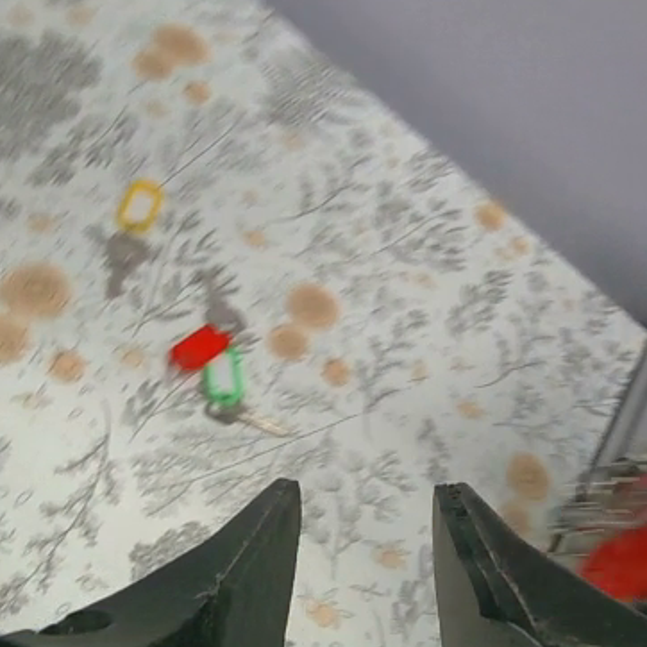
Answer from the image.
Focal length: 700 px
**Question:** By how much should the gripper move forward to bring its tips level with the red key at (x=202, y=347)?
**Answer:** 9.2 in.

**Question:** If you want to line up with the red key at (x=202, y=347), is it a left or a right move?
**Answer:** Left.

